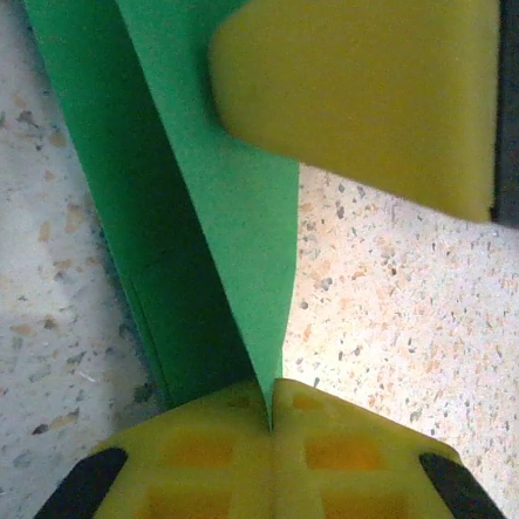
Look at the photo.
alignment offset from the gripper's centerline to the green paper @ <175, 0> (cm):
1.5 left; 7.4 up
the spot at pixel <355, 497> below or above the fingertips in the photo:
below
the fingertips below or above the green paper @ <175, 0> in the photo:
below
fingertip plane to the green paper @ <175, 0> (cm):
1.2
